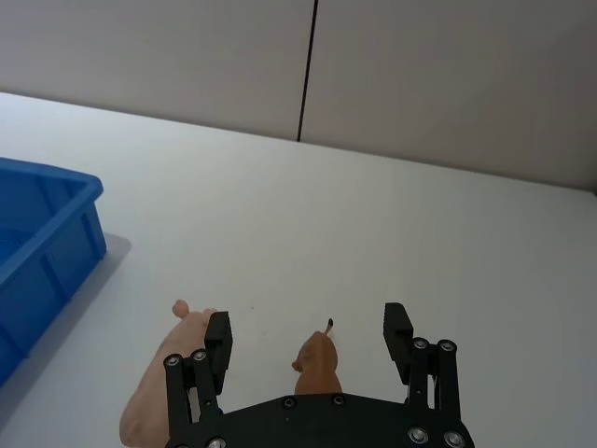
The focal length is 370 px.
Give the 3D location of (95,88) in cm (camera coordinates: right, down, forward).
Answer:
(-28.6, -19.3, 51.6)

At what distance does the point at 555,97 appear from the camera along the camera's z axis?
1.388 feet

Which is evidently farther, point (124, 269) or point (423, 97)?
point (423, 97)

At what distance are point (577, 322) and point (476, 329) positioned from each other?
0.10 m

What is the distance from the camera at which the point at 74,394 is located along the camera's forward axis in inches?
9.11

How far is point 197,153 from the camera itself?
465 mm

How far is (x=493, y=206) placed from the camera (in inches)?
17.69

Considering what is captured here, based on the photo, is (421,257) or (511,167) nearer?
(421,257)

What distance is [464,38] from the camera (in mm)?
405

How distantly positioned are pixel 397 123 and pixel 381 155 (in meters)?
0.05

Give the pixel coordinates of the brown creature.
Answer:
(317, 363)

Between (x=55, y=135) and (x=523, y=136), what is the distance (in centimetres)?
58.9

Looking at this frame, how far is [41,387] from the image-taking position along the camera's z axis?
23.2 cm

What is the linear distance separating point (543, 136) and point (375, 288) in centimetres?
31.6

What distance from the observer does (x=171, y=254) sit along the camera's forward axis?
334 mm

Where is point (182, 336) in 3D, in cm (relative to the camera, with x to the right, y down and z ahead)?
(-6.9, 6.7, 21.9)

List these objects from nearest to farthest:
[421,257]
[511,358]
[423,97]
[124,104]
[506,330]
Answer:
[511,358] < [506,330] < [421,257] < [423,97] < [124,104]

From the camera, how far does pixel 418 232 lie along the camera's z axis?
0.40m
